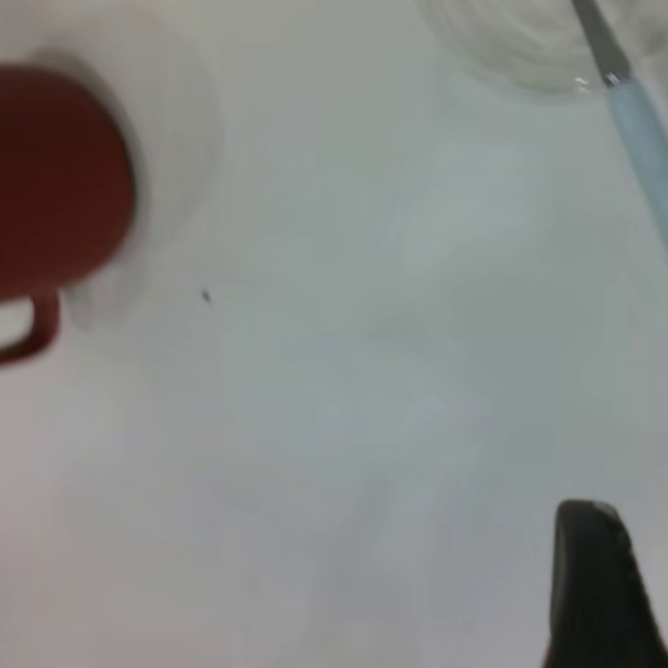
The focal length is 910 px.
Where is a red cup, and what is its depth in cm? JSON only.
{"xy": [33, 192], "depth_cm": 32.6}
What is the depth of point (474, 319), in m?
0.307
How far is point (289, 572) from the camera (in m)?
0.408
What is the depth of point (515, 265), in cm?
29.0
